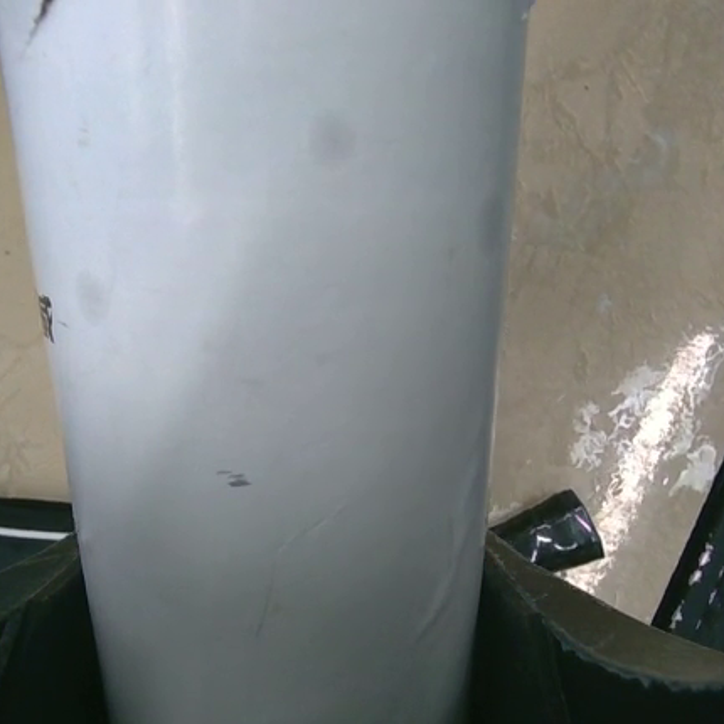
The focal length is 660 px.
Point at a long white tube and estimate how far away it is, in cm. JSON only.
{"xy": [266, 184], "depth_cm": 6.2}
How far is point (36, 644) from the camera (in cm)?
8.5
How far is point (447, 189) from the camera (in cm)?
6.7
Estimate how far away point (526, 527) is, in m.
0.261
